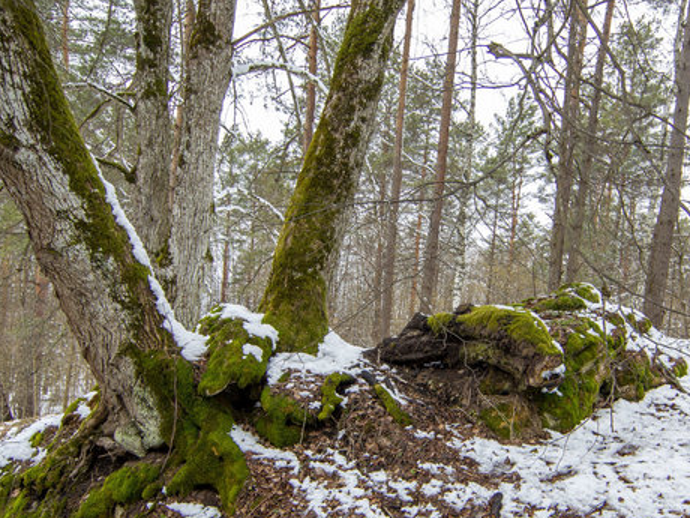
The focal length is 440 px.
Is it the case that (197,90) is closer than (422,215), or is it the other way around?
(197,90)

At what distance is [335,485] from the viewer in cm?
250

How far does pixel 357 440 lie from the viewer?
2.83 m

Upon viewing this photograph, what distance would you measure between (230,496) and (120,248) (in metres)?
1.62

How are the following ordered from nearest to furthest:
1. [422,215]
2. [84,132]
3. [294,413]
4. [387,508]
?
[387,508] < [294,413] < [84,132] < [422,215]

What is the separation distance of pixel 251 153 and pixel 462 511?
11.2 meters

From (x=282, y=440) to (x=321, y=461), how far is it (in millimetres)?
300

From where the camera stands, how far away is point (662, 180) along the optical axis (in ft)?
5.54

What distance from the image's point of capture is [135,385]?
265cm

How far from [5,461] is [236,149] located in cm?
980

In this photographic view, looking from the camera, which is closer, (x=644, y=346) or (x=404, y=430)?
(x=404, y=430)

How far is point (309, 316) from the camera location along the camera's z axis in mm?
3505

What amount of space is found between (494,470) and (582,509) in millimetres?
484

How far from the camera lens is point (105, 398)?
2.78 meters

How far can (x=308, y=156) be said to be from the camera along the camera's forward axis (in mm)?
3651

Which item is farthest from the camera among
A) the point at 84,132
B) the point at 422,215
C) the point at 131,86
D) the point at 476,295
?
the point at 476,295

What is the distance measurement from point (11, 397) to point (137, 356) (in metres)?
11.3

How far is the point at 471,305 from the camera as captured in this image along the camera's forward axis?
3803 millimetres

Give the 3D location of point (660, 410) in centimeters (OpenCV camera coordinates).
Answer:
(233, 114, 361)

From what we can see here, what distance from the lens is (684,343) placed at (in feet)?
18.4

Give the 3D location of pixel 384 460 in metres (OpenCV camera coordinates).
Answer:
(0.23, 1.22, 2.71)

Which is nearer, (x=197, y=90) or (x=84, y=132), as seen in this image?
(x=197, y=90)

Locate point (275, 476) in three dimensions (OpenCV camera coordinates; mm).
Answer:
(-417, 1272, 2540)
